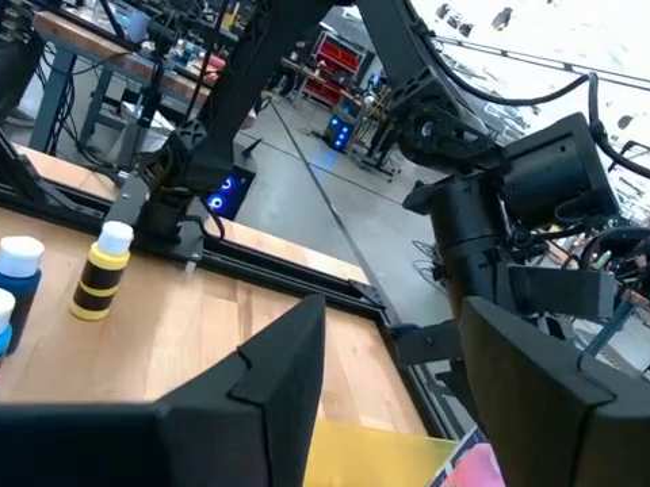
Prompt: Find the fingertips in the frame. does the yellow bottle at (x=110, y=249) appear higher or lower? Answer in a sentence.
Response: The yellow bottle at (x=110, y=249) is higher in the frame.

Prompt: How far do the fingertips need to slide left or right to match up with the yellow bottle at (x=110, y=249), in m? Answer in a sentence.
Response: The lateral move that lines the hand up with the yellow bottle at (x=110, y=249) is 0.239 m to the left.

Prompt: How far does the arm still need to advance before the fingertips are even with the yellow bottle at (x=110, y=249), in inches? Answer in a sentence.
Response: Along the gripper's pointing direction, the yellow bottle at (x=110, y=249) lies ahead of the fingertips by 11.0 in.

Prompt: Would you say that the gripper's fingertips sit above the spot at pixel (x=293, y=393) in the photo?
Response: Yes.

